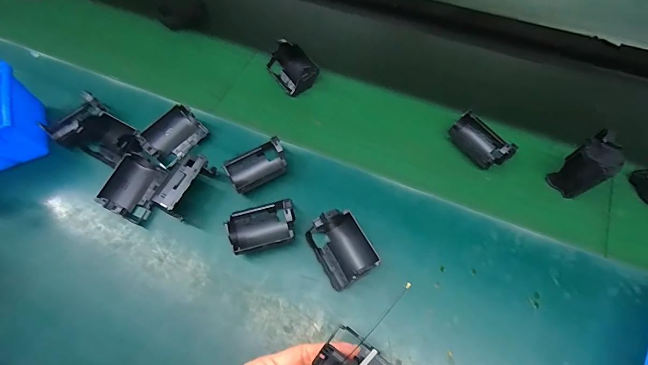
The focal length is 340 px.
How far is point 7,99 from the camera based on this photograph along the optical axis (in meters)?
0.406

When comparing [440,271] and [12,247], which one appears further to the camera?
[12,247]

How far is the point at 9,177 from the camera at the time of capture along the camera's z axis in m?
0.450

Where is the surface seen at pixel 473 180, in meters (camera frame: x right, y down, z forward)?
(0.185, -0.003, 0.425)

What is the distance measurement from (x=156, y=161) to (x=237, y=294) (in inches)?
7.40

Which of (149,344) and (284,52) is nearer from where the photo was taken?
(149,344)

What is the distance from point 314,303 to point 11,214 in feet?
1.310

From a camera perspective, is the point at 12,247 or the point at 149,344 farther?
the point at 12,247

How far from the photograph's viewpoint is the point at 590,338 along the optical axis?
32.1 centimetres

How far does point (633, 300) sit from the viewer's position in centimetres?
33.2

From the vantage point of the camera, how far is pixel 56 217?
406 mm

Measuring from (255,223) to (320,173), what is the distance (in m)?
0.092

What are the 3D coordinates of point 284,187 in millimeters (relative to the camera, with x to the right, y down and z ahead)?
(-46, 5, 400)

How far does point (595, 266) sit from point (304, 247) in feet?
0.968

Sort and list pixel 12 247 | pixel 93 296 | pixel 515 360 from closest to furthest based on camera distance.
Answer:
pixel 515 360, pixel 93 296, pixel 12 247

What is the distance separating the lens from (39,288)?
1.232 ft

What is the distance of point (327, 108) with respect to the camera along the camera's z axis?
478 millimetres

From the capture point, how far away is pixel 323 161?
0.397 m

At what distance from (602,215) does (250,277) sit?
400 mm

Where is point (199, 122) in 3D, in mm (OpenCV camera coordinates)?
(-157, -76, 434)

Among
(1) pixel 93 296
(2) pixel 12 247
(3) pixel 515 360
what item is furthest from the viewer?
(2) pixel 12 247

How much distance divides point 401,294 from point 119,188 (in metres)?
0.337

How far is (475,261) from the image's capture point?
34.9 cm
